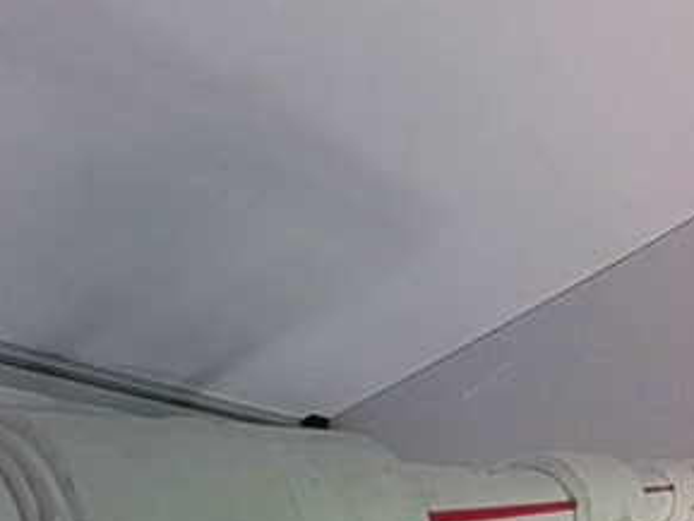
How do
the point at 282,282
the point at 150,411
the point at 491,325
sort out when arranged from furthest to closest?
the point at 491,325, the point at 150,411, the point at 282,282

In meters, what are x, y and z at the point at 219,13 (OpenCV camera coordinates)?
(-0.064, -0.131, 0.414)

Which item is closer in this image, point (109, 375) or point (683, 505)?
point (683, 505)

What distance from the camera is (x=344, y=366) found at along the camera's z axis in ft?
2.670

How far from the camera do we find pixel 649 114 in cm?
58.9

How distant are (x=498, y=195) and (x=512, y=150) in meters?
0.052

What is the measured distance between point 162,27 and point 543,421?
0.544 metres

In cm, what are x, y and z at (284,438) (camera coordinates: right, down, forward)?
(-0.8, 2.4, 10.9)

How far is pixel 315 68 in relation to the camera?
0.469 metres

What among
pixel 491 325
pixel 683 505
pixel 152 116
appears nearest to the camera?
pixel 683 505

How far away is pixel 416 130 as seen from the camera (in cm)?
54.1

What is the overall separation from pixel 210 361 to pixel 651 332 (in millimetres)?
417

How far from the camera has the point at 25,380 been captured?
23.42 inches

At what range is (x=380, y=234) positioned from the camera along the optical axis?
24.98 inches

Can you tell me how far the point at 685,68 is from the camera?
0.552 m

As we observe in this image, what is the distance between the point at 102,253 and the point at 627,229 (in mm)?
469

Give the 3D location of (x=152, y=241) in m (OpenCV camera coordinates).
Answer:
(-0.135, -0.015, 0.561)

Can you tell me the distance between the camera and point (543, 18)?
0.479 m

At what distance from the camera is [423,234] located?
2.140ft

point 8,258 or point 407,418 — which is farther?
point 407,418

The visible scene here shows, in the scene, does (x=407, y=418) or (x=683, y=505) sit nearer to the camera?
(x=683, y=505)

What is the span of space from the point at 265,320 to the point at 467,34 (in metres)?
0.322
